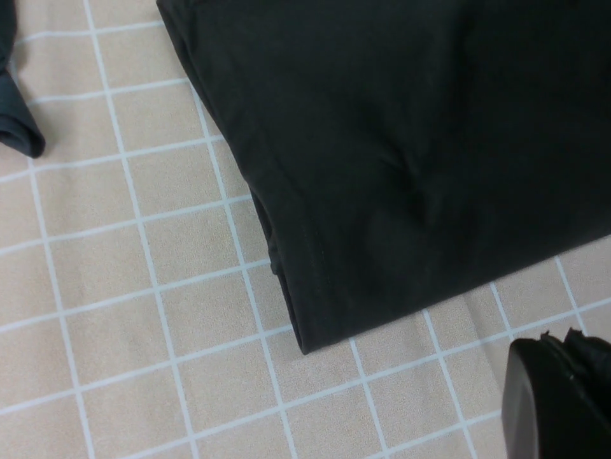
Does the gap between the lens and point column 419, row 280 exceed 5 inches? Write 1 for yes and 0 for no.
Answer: 1
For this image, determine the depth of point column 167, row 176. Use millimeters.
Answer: roughly 337 millimeters
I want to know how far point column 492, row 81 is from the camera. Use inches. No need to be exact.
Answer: roughly 15 inches
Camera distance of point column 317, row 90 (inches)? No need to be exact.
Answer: roughly 14 inches
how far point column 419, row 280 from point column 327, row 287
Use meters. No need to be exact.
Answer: roughly 0.05 meters
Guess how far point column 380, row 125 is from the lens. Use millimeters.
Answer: roughly 348 millimeters
